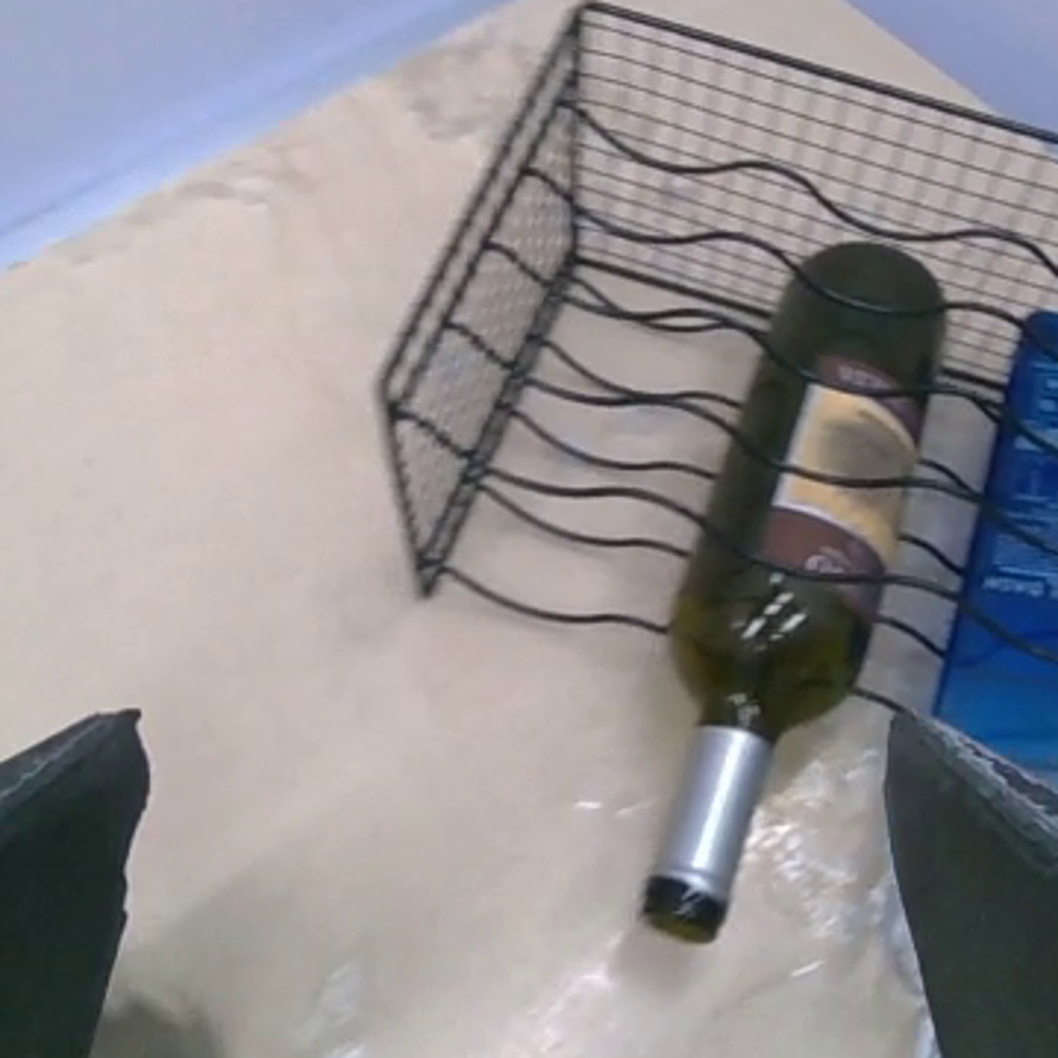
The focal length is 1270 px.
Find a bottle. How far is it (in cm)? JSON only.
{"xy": [797, 536], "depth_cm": 45.0}
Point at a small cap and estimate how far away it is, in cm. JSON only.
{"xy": [677, 909], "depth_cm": 40.8}
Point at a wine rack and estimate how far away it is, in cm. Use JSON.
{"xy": [703, 154], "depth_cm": 65.9}
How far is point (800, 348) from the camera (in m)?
0.505
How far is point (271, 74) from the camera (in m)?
0.661
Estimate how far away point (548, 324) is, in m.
0.598
